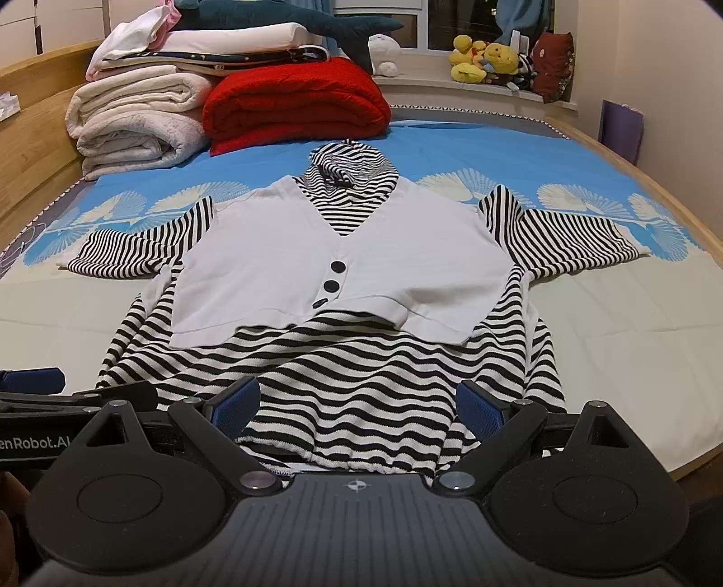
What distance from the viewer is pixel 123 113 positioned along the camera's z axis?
0.788 metres

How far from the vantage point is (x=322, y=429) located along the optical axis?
28.3cm

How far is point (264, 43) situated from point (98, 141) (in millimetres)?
673

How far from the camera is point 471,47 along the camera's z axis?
1.206m

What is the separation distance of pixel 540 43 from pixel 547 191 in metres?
1.189

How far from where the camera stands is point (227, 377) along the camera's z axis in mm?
306

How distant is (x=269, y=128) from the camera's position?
902mm

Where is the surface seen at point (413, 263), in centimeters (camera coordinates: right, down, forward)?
(7.7, -5.4, 46.2)

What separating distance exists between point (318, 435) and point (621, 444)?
0.251 metres

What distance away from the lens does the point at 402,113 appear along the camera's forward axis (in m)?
1.173

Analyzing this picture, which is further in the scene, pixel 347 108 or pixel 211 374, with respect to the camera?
pixel 347 108

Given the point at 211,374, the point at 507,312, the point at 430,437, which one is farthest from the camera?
the point at 507,312

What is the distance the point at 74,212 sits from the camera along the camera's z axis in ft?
2.392

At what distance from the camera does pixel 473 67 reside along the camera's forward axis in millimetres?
1164

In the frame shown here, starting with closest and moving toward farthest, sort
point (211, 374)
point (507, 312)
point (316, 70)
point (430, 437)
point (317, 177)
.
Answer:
point (430, 437) < point (211, 374) < point (507, 312) < point (317, 177) < point (316, 70)

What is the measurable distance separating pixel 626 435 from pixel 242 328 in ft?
1.199

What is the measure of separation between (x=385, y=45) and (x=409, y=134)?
2.008 feet

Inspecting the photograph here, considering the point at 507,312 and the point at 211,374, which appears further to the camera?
the point at 507,312

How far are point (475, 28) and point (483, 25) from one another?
0.201ft

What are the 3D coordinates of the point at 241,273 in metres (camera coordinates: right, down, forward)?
(-0.164, -0.041, 0.461)

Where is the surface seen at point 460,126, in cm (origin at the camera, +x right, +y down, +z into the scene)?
(36.2, -62.2, 104.0)

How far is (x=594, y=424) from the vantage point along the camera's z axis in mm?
71
